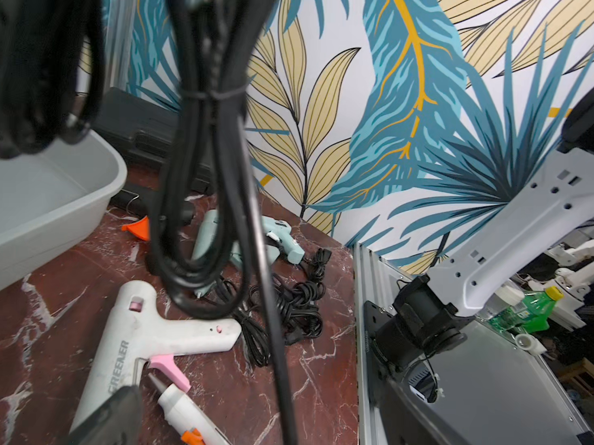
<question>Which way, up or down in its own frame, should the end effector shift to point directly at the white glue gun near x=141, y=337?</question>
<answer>Shift down.</answer>
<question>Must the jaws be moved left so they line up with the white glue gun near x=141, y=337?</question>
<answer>Yes</answer>
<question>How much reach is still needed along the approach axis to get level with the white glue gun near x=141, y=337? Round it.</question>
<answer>I'd say 13 centimetres.</answer>
